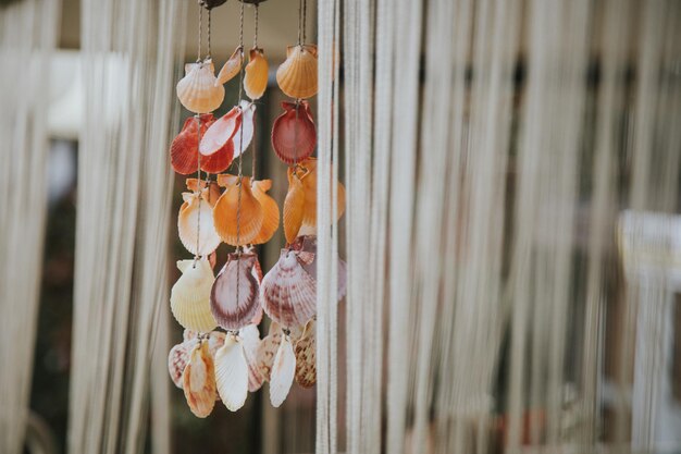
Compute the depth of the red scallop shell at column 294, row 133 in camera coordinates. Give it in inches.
26

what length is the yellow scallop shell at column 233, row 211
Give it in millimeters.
46

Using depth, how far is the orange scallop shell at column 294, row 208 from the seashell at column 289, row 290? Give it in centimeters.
6

